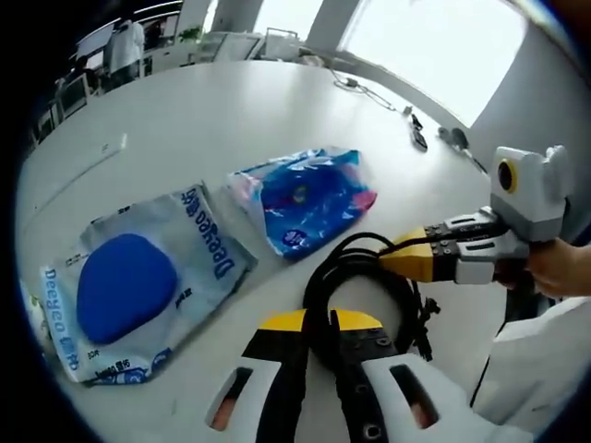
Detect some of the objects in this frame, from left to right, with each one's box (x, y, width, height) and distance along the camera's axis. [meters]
blue plastic package: [228, 148, 149, 112]; 0.173 m
white cable: [329, 67, 68, 45]; 0.702 m

